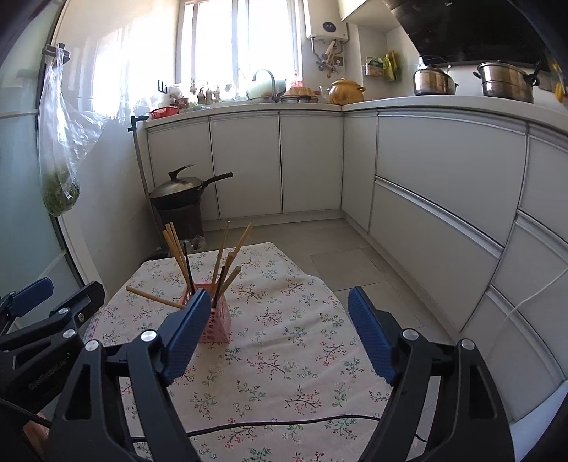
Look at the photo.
does the surface at <152, 245> sit closer to the lens than the holder seen at <217, 325> does
No
Please report the distance between the lens and the surface at <301, 236>. No need to be exact.
Estimated at 1337 mm.
Depth reading at the surface at <181, 315>? No need to be exact.
Somewhere near 90 mm.
Not the pixel distance, the real one: how far is the surface at <316, 184> from the holder seen at <217, 325>? No need to be exact.
Approximately 1177 mm.
Let me know the depth of the surface at <274, 333>. No need to be exact.
The depth is 399 mm.
Farther one, the surface at <316, 184> or the surface at <152, 347>?
The surface at <316, 184> lies farther out.
